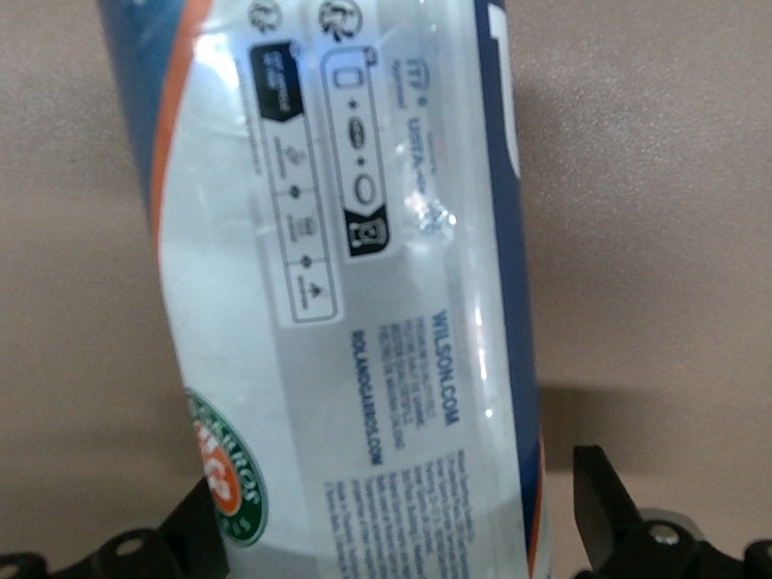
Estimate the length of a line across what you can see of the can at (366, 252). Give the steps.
Actual size ~ 6.1 cm
Opposite edges: (159, 270), (523, 239)
Size in the image = sqrt((523 - 159)**2 + (270 - 239)**2) = 365 px
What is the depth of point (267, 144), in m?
0.078
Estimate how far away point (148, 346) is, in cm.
15.8
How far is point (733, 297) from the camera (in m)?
0.150
